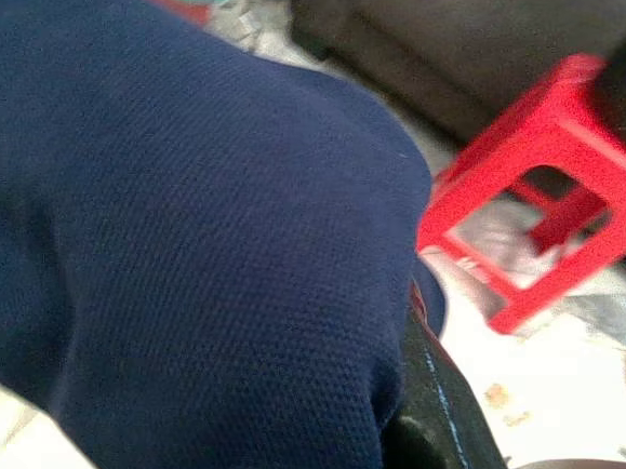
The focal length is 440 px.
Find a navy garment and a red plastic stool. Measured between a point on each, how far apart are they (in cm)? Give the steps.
Navy garment: at (178, 215), depth ≈ 5.8 cm
Red plastic stool: at (554, 129), depth ≈ 67.9 cm
Offset in the image plane ≈ 46.2 cm
Depth offset = 67.9 − 5.8 = 62.1 cm
Distance = √(offset in the image plane² + depth offset²) = √(46.2² + 62.1²) = 77.4 cm
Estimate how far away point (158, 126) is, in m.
0.061
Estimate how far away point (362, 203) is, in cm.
6.6
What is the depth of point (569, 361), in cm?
93.7
